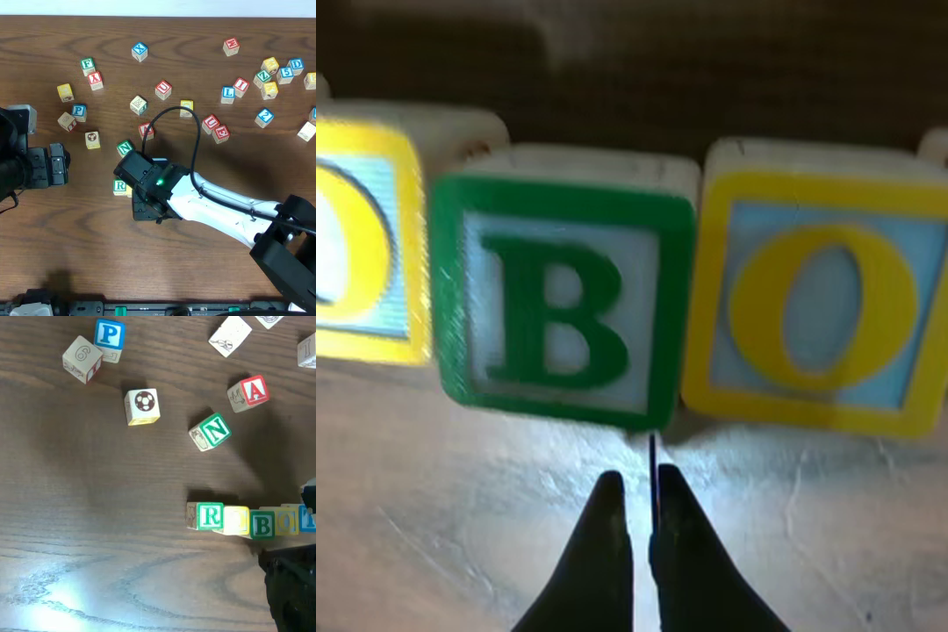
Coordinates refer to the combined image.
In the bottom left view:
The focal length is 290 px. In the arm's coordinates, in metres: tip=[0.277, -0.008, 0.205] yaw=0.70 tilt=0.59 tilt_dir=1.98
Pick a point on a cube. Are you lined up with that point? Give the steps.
Cube: at (249, 391)
Spot straight below the gripper: (89, 526)
Error right in the image ≈ 0.171 m
Error up in the image ≈ 0.150 m
Image right, in the arm's axes = (cos(yaw), sin(yaw)) = (cos(0.70), sin(0.70)) = (0.765, 0.644)
Image up, in the arm's axes = (-sin(yaw), cos(yaw)) = (-0.644, 0.765)
Move = error right × image right + error up × image up = 0.171 × (0.765, 0.644) + 0.150 × (-0.644, 0.765) = (0.034, 0.225) m
Target = tip + move = (0.277, -0.008) + (0.034, 0.225) = (0.311, 0.217) m
Length of the move = √(0.034² + 0.225²) = 0.228 m
Lined up (within 0.02 m)? 0.228 ≥ 0.02, so no
